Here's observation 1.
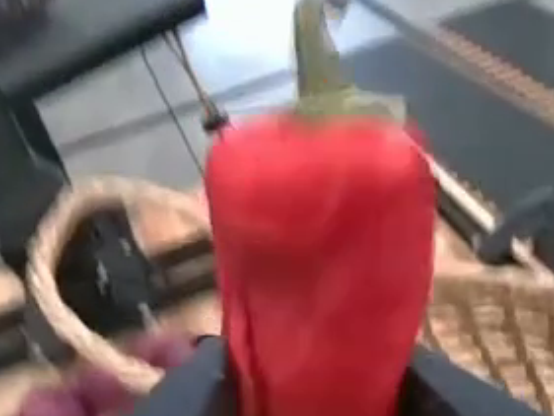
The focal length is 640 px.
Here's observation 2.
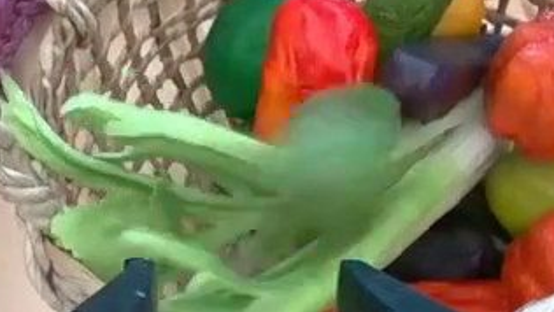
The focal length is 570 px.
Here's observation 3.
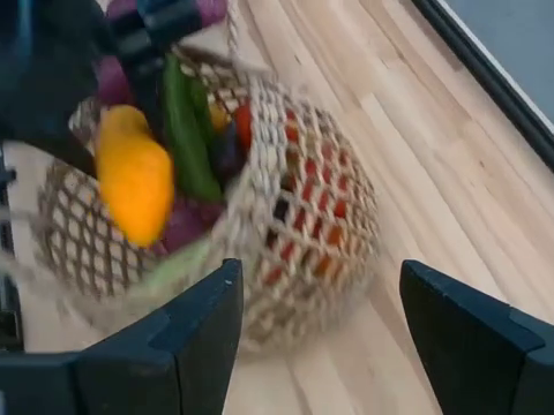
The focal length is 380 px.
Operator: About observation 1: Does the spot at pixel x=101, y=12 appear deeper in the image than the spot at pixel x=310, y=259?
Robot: yes
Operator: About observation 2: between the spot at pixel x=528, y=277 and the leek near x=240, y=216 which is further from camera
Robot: the spot at pixel x=528, y=277
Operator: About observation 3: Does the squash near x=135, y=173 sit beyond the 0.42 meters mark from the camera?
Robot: no
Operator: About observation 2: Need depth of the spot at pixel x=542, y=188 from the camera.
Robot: 0.315 meters
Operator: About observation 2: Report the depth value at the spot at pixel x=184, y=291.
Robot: 0.156 meters
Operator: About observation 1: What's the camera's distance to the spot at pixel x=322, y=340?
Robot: 0.081 meters
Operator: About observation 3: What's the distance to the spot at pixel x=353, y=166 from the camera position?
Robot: 0.359 meters
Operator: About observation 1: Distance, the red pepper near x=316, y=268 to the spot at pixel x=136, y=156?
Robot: 2.556 meters
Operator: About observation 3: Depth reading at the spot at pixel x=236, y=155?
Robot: 0.402 meters
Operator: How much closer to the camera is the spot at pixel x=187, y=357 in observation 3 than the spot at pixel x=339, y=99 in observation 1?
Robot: 0.021 meters
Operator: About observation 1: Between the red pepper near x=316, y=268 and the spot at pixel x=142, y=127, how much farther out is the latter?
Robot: 2.666 meters
